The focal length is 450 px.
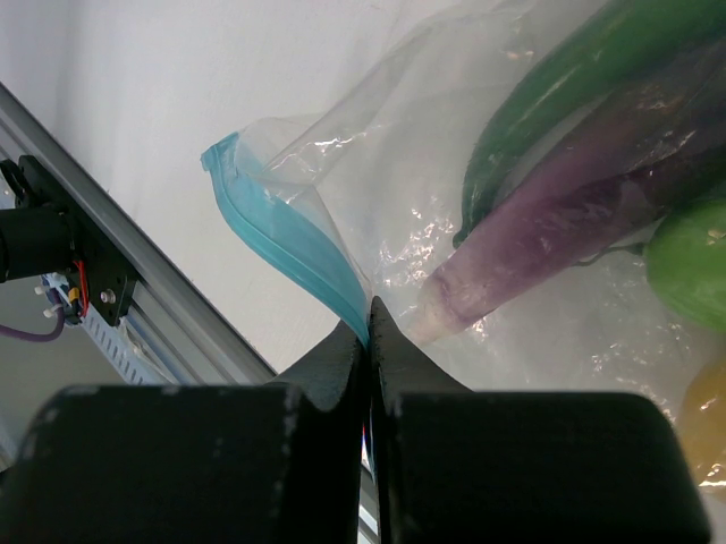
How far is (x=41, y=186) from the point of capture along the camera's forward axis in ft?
1.340

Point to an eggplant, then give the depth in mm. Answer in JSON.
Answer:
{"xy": [556, 227], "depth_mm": 174}

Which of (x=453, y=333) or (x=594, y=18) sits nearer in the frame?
(x=594, y=18)

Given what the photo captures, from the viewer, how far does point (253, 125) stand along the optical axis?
10.43 inches

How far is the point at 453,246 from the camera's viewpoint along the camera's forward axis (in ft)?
0.711

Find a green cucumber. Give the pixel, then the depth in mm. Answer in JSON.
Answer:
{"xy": [567, 78], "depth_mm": 169}

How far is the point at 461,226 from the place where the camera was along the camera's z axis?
214 millimetres

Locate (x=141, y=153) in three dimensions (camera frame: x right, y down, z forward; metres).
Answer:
(-0.173, -0.093, 0.336)

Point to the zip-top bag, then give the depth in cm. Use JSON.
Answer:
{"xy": [386, 171], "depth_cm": 23.1}

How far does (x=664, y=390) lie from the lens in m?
0.183

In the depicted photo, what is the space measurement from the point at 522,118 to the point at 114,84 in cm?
31.1

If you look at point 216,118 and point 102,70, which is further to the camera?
point 102,70

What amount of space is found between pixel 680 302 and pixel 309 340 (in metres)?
0.201

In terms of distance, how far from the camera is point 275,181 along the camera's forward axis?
0.793 ft

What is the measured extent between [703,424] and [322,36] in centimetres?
24.5

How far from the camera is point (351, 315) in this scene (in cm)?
13.4

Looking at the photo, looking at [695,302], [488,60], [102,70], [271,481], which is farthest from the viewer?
[102,70]

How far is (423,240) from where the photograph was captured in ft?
0.740

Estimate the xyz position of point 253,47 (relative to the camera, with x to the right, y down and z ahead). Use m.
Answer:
(-0.067, -0.133, 0.257)

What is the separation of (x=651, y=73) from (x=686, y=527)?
173 mm
